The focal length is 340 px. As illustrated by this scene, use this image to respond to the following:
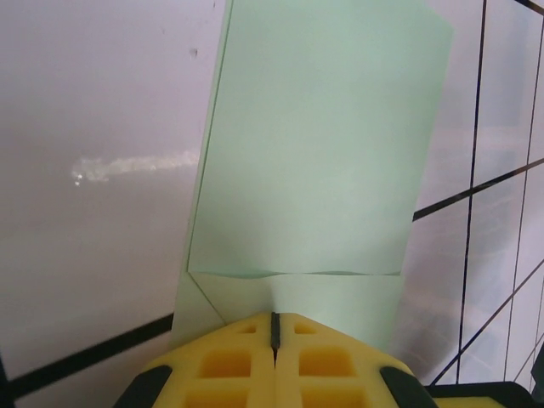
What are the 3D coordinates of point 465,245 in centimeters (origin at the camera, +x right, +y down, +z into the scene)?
(10.7, 2.2, 18.4)

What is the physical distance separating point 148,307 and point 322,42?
0.269ft

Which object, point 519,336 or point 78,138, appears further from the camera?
point 519,336

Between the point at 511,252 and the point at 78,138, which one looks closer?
the point at 78,138

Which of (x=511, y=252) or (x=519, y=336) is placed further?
(x=519, y=336)

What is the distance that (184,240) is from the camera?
75 millimetres

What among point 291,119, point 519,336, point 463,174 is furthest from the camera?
point 519,336

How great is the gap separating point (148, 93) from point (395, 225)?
104 millimetres

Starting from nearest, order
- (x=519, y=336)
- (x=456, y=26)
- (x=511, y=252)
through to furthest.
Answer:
(x=456, y=26) < (x=511, y=252) < (x=519, y=336)

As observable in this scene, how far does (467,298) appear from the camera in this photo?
7.76 inches

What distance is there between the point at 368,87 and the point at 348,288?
0.07 metres

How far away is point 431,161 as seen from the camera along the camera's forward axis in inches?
5.71

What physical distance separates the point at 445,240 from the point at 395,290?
1.83 inches

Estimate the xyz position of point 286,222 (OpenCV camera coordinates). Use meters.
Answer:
(0.004, 0.005, 0.094)

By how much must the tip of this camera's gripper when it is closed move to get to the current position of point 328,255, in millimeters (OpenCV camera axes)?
(17, -18, 15)

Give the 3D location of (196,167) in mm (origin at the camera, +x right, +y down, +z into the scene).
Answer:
(-16, -9, 75)

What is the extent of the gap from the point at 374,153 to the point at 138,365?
95 millimetres

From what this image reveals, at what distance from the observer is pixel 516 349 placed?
293mm

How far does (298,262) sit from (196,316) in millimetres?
34

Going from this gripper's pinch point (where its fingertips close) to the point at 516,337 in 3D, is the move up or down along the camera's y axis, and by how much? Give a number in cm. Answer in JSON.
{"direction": "down", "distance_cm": 8.1}

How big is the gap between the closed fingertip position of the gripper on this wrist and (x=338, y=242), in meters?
0.04

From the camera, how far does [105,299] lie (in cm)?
6.6

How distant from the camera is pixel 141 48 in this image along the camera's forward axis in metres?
0.06

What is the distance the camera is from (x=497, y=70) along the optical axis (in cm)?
17.9

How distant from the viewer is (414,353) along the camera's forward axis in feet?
0.53

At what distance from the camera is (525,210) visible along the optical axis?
0.827ft

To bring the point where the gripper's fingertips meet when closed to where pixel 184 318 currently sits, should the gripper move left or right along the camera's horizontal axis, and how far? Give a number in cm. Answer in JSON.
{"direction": "left", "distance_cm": 2.1}
